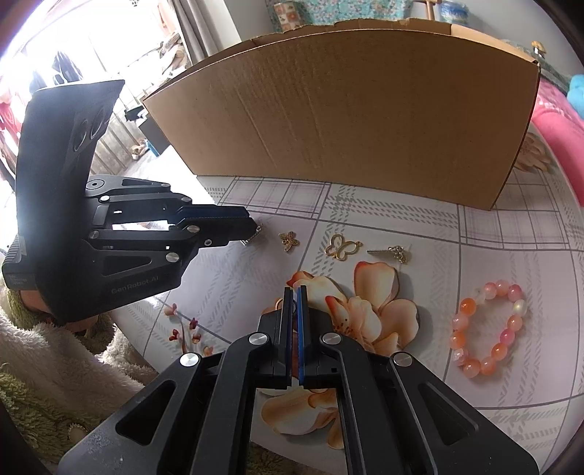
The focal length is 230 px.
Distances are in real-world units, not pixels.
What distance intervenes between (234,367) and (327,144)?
0.449 feet

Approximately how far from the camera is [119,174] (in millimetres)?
1754

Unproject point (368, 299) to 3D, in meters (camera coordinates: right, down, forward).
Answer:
(0.039, 0.033, 0.118)

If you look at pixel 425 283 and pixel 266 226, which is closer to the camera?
pixel 425 283

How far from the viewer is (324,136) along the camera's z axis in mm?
135

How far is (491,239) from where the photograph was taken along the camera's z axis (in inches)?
4.27

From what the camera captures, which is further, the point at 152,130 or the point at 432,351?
the point at 152,130

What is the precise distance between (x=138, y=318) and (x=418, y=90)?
0.850 feet

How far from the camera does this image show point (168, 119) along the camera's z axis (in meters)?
0.161

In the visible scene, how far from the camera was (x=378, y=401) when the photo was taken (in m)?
0.048

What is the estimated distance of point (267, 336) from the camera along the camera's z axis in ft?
0.262

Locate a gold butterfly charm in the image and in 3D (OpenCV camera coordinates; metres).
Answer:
(289, 241), at (-0.006, 0.001, 0.154)

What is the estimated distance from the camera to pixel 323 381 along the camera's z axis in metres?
0.067

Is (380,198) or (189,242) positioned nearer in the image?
(189,242)

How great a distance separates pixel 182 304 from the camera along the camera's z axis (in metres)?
0.150

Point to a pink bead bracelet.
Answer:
[487, 329]

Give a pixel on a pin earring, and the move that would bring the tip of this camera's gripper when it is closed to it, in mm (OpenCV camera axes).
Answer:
(392, 252), offset (57, -29, -1)

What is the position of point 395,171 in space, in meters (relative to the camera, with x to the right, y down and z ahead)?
(0.066, -0.047, 0.138)

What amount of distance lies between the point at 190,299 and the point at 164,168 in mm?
242

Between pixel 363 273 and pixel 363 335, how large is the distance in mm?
37
